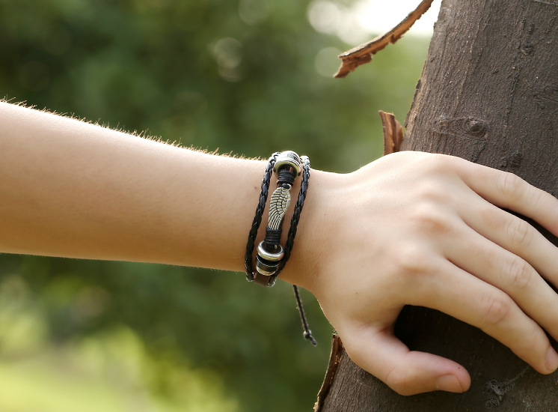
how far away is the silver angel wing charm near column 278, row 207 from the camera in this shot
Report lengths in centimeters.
34.0 centimeters
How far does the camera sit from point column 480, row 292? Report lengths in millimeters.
304 millimeters
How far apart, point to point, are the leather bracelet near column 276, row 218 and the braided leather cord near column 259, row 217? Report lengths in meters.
0.008 meters
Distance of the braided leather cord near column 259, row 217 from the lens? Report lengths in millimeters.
342 millimeters
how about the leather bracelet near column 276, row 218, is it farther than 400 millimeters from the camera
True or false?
False
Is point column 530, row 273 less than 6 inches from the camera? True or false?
False
